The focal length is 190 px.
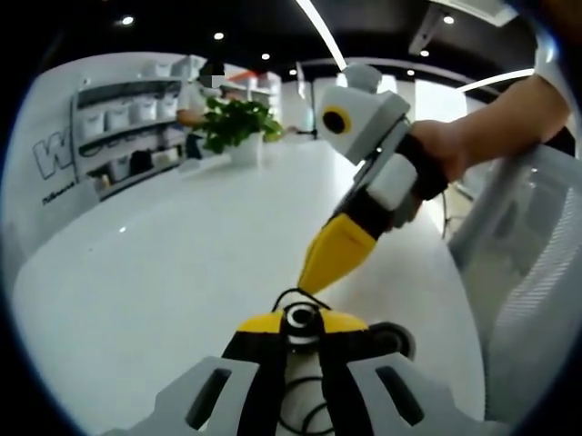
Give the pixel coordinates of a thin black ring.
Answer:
(293, 296)

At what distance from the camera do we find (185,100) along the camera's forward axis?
1.035 metres

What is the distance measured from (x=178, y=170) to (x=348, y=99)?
1039 millimetres

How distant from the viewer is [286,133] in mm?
1922

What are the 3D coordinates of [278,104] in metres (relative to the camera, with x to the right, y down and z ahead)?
(-0.463, -2.966, 4.179)

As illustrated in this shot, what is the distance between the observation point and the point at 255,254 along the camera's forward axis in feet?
0.712

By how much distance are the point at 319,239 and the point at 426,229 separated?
0.233 meters

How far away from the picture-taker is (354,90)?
0.123 m

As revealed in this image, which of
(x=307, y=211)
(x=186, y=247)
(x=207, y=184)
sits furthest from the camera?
(x=207, y=184)

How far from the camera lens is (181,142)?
2281 mm

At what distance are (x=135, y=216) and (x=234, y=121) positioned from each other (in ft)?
1.547

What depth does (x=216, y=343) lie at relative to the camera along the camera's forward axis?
0.116 meters

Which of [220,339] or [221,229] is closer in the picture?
[220,339]

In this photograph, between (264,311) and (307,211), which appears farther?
(307,211)

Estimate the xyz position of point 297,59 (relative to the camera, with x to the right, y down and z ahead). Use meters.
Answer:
(0.013, -3.879, 3.360)

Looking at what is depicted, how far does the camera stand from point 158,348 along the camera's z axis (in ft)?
0.331

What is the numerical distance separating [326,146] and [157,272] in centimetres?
131.7

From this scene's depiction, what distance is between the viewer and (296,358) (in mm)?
108
